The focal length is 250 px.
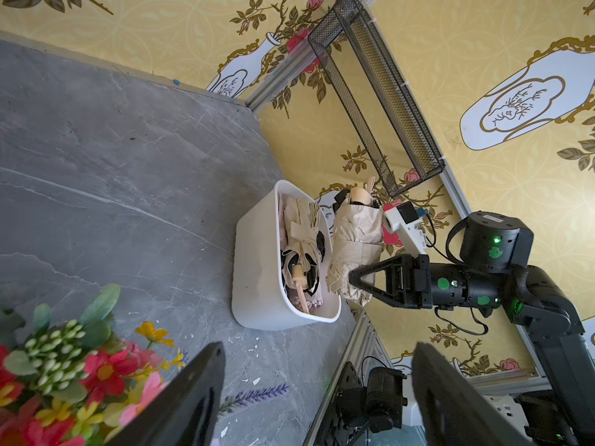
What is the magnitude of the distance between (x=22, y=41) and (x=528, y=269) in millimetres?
770

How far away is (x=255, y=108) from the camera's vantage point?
0.831 metres

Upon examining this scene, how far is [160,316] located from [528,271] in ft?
1.602

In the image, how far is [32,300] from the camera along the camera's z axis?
0.910 ft

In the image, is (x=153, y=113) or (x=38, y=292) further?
(x=153, y=113)

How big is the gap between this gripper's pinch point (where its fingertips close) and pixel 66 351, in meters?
0.152

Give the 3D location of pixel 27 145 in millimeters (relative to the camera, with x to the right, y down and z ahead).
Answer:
(-327, -89, 327)

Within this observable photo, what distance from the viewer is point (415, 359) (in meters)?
0.090

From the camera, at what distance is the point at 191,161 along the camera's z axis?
0.516 metres

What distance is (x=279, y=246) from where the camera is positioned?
0.397 m

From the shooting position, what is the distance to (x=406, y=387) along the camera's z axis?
47.0cm

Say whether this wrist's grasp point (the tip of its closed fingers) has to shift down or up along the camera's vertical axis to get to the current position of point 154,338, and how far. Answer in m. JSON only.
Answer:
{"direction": "down", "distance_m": 0.042}

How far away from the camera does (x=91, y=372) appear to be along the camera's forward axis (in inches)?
6.18

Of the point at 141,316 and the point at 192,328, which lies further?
the point at 192,328

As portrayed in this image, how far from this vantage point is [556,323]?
10.77 inches

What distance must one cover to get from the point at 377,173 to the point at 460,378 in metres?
0.691

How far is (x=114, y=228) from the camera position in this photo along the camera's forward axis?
14.24 inches

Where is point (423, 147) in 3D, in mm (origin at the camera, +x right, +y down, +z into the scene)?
(320, -180, 605)

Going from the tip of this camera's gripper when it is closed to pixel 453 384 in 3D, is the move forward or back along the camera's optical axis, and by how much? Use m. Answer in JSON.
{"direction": "back", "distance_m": 0.027}

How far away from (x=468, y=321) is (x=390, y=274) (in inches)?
21.11

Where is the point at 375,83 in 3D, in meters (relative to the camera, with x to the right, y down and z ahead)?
(0.190, -0.316, 0.580)

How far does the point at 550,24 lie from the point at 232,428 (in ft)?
3.056

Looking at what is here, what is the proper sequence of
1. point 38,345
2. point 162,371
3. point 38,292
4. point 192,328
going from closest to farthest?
point 38,345, point 162,371, point 38,292, point 192,328

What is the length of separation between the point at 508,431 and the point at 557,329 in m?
0.350

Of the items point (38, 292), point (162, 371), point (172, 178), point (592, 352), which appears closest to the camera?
point (162, 371)

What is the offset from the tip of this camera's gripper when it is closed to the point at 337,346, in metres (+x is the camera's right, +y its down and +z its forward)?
(0.096, 0.246, 0.540)

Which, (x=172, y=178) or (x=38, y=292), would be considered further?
(x=172, y=178)
